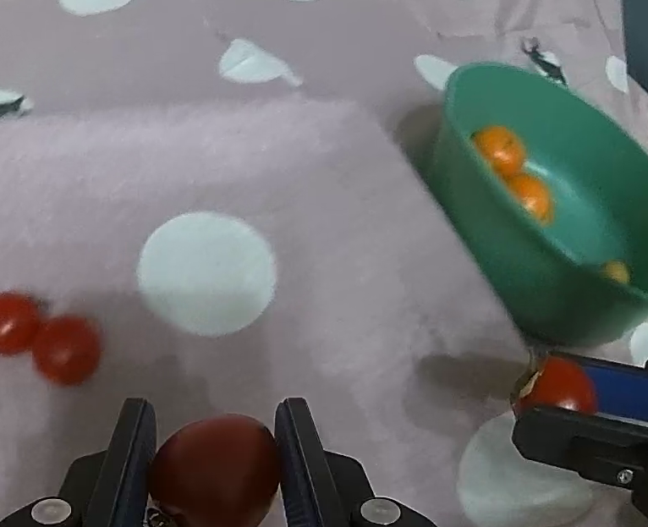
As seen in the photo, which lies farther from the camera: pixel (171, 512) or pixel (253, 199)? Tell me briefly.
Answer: Pixel (253, 199).
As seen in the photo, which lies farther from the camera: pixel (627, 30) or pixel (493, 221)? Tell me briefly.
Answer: Pixel (627, 30).
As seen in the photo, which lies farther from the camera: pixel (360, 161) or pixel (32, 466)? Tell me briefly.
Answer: Pixel (360, 161).
